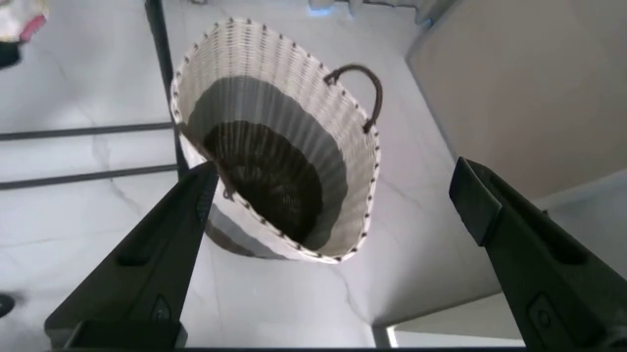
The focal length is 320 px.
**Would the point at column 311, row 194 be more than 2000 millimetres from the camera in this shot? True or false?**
false

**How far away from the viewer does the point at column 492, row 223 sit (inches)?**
6.0

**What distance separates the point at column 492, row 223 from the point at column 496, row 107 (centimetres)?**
113.7

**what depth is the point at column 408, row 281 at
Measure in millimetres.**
1017

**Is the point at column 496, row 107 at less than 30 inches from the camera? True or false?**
false

